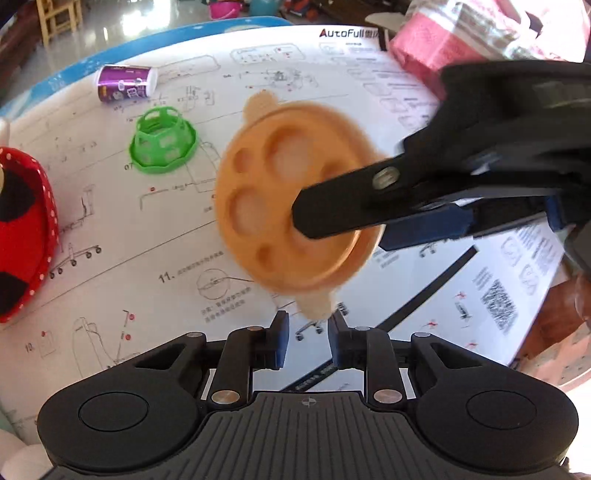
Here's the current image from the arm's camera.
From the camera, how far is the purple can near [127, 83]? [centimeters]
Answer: 19.8
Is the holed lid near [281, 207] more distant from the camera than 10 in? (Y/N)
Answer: N
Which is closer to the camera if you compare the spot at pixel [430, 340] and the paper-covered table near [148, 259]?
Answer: spot at pixel [430, 340]
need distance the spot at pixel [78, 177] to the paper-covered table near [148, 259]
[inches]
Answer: 4.6
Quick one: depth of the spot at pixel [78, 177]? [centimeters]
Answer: 17.6
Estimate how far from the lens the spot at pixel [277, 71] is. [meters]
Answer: 0.296
